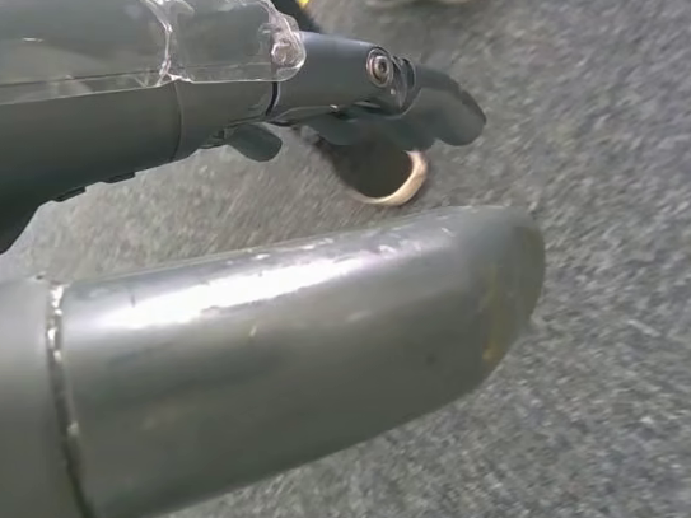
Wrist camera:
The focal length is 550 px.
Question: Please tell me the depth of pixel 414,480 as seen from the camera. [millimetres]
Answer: 437 mm.

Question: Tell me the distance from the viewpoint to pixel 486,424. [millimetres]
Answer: 419 mm.

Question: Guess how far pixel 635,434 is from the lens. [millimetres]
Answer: 361 mm.

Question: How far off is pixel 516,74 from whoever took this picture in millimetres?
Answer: 510 mm.

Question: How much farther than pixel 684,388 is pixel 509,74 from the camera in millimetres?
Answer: 161 mm.

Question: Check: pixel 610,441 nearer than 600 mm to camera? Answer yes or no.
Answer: Yes.

